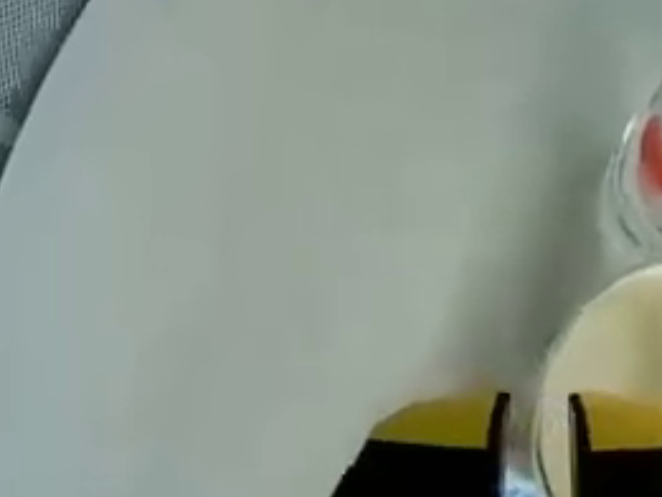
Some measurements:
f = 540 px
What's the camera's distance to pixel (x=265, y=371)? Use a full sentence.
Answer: The distance from the camera to pixel (x=265, y=371) is 0.200 meters.
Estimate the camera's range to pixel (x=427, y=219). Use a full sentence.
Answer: The depth of pixel (x=427, y=219) is 0.192 meters.
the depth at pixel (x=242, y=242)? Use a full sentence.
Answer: From the viewpoint of this photo, pixel (x=242, y=242) is 0.209 meters away.
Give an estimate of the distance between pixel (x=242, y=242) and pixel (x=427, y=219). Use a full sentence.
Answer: The Euclidean distance from pixel (x=242, y=242) to pixel (x=427, y=219) measures 0.073 meters.
